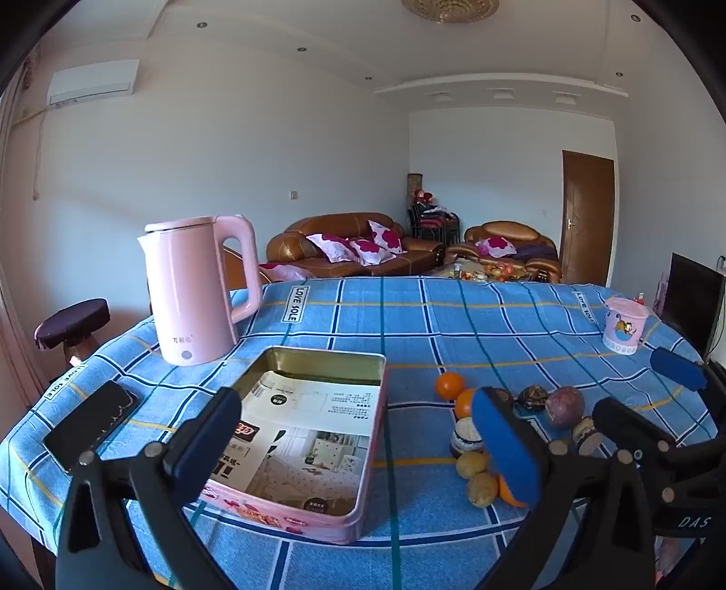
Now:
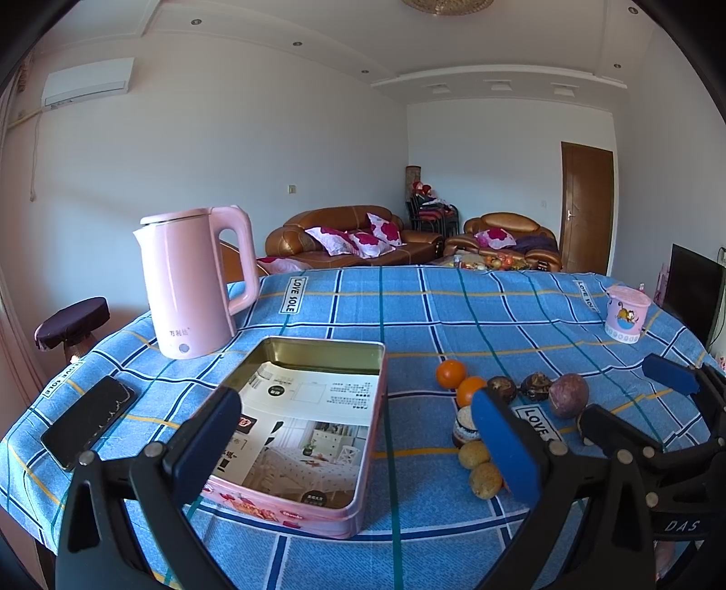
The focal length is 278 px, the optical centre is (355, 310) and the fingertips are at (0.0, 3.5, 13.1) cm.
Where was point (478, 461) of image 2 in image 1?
[475, 471]
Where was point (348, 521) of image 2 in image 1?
[349, 527]
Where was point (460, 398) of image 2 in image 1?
[458, 409]
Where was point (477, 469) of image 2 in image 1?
[474, 479]
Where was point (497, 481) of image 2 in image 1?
[492, 491]
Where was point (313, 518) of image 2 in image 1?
[315, 524]
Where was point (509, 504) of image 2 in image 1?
[504, 512]
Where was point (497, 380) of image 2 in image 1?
[495, 390]
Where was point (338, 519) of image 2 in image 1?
[339, 525]
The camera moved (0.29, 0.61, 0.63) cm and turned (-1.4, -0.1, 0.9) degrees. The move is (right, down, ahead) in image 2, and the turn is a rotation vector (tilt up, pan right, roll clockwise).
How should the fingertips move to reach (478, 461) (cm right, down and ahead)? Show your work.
Same point in image 1: (475, 471)
Lens distortion: too large to triangulate
Depth by eye ≈ 17.9 cm
Right of the camera ≈ 9.7 cm
Down from the camera ≈ 11.9 cm
From the fingertips = (right, down, depth) − fingertips = (9.7, 11.9, 17.9) − (0.0, 3.5, 13.1) = (9.7, 8.4, 4.8) cm
Between the fingers? no
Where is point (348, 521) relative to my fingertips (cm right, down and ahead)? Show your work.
Same point in image 1: (349, 527)
Lens distortion: too large to triangulate
Depth by eye ≈ 12.9 cm
Right of the camera ≈ -0.4 cm
Down from the camera ≈ 12.4 cm
From the fingertips = (right, down, depth) − fingertips = (-0.4, 12.4, 12.9) − (0.0, 3.5, 13.1) = (-0.4, 8.9, -0.2) cm
Between the fingers? no
